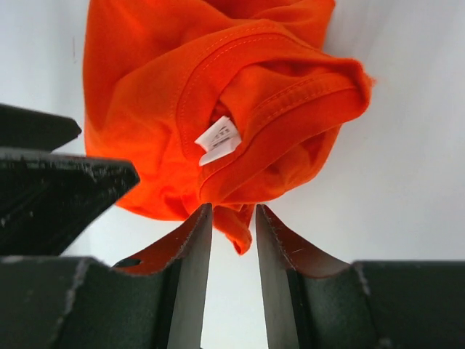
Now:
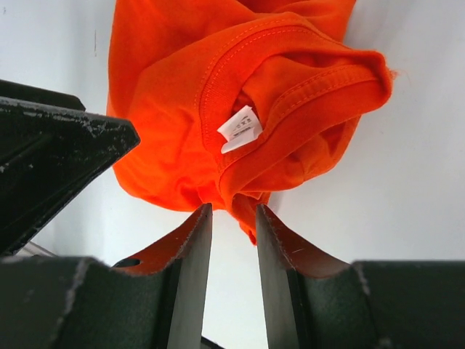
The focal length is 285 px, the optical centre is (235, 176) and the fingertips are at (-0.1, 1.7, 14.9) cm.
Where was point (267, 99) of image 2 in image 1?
[244, 109]
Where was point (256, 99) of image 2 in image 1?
[234, 109]
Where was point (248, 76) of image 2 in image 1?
[225, 86]
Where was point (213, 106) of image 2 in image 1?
[191, 117]
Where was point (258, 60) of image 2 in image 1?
[234, 70]
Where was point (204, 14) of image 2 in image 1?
[180, 21]
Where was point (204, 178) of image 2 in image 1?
[188, 187]
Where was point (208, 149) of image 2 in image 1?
[188, 159]
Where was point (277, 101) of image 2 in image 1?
[255, 111]
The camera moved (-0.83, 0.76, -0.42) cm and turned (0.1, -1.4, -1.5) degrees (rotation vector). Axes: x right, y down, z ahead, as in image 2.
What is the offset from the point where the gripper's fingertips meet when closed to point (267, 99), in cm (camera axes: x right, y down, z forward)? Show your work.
Match in image 1: (244, 109)
Lens distortion: small
With the camera's turn undone = (244, 109) rotated by (-0.1, 1.4, 1.5) degrees = (253, 110)
Parallax in x = 253 - 267 = -14 px
Pixels from centre = 253 - 235 = 18 px
Depth = (focal length × move right - pixels from centre × move ahead) / parallax = (285 × (-0.83) - 18 × (-0.42)) / (-14) = (-236.55 - (-7.56)) / (-14) = -228.99 / (-14) = 16.4 cm
Right of the camera = (x - centre x) × depth / focal length = (267 - 235) × 16.4 / 285 = 1.8 cm
Down from the camera = (y - centre y) × depth / focal length = (99 - 176) × 16.4 / 285 = -4.4 cm
Offset = (right, down, depth) - fingertips = (1.8, -4.4, 16.4) - (-0.1, 1.7, 14.9) = (1.9, -6.1, 1.5) cm
Between the fingers? no
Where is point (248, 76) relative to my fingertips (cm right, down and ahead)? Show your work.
Match in image 1: (225, 86)
Lens distortion: small
With the camera's turn undone = (225, 86) rotated by (-0.1, 1.4, 1.5) degrees = (234, 86)
Parallax in x = 234 - 248 = -14 px
Pixels from centre = 234 - 235 = -1 px
Depth = (focal length × move right - pixels from centre × move ahead) / parallax = (285 × (-0.83) - (-1) × (-0.42)) / (-14) = (-236.55 - 0.42) / (-14) = -236.97 / (-14) = 16.9 cm
Right of the camera = (x - centre x) × depth / focal length = (248 - 235) × 16.9 / 285 = 0.8 cm
Down from the camera = (y - centre y) × depth / focal length = (76 - 176) × 16.9 / 285 = -5.9 cm
Offset = (right, down, depth) - fingertips = (0.8, -5.9, 16.9) - (-0.1, 1.7, 14.9) = (0.9, -7.6, 2.0) cm
Between the fingers? no
